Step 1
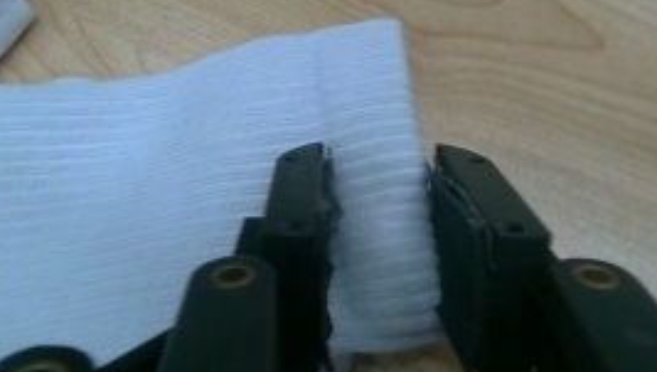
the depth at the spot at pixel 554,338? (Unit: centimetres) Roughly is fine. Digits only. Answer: 7
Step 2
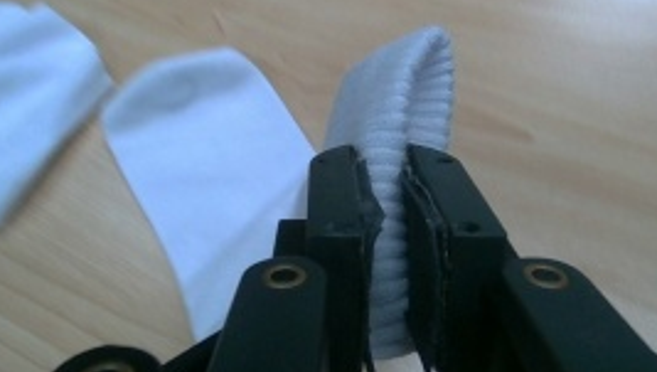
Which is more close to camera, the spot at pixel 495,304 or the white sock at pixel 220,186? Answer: spot at pixel 495,304
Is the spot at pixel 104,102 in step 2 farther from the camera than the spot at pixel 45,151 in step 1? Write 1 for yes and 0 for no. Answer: 1
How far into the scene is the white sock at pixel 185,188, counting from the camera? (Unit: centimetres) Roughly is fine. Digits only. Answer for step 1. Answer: 10
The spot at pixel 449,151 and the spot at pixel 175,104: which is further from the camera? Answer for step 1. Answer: spot at pixel 175,104
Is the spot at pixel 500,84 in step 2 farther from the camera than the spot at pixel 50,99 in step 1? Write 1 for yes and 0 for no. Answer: 1
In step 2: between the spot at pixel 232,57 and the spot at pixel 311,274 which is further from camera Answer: spot at pixel 232,57
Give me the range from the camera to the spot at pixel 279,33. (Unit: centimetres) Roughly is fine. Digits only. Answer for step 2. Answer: 29
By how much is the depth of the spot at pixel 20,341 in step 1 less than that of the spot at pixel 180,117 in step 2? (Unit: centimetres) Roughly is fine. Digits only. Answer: 18
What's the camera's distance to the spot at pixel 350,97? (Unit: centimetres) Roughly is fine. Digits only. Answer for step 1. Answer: 10
